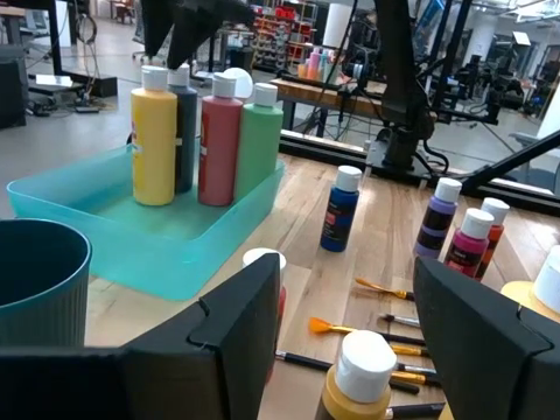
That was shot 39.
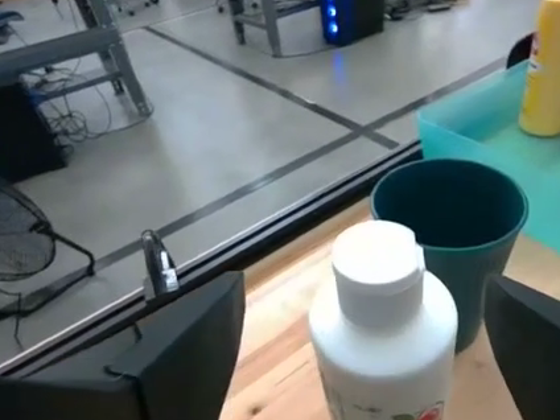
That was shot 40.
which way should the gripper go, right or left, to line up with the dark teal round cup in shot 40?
Right.

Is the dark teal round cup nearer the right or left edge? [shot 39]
Left.

